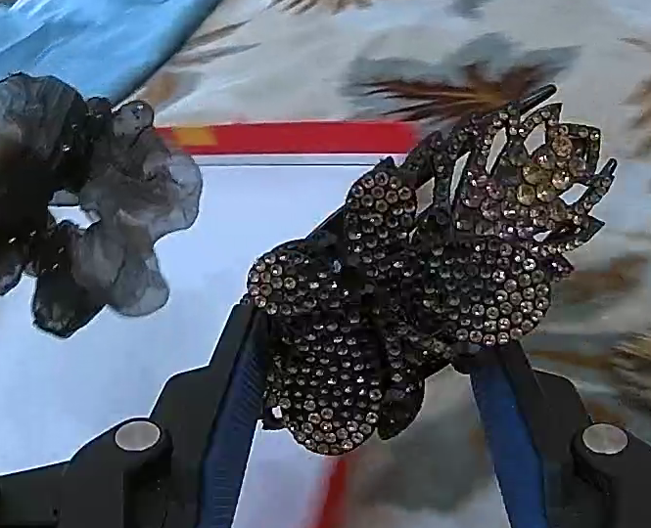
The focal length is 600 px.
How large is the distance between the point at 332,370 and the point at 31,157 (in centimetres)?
14.4

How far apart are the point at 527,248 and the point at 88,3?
0.642m

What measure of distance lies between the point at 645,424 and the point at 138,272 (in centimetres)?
19.3

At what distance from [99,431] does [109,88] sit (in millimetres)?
305

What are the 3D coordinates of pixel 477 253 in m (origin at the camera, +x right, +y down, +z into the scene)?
(0.027, -0.001, 0.105)

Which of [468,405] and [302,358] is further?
[468,405]

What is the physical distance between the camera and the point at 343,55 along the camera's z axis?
0.409m

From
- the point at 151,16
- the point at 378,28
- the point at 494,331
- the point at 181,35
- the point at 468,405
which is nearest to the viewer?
the point at 494,331

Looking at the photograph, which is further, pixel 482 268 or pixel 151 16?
pixel 151 16

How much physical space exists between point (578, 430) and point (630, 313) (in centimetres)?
17.9

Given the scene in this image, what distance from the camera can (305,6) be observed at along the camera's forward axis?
47.6 centimetres

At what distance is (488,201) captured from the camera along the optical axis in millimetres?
106

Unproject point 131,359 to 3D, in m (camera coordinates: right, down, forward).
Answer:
(-0.094, 0.049, 0.282)

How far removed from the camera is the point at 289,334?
0.118m

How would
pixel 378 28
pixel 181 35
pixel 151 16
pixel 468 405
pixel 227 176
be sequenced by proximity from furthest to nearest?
pixel 151 16 → pixel 181 35 → pixel 378 28 → pixel 227 176 → pixel 468 405

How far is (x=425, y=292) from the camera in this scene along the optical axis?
4.21 inches

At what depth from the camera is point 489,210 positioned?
10.6 centimetres

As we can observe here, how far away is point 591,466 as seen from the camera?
2.80 inches

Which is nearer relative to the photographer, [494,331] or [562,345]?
[494,331]

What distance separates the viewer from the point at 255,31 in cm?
46.9

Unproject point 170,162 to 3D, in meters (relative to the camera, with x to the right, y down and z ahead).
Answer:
(-0.058, -0.036, 0.216)

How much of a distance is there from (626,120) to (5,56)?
55.2 cm

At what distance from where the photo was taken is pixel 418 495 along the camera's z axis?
0.215m
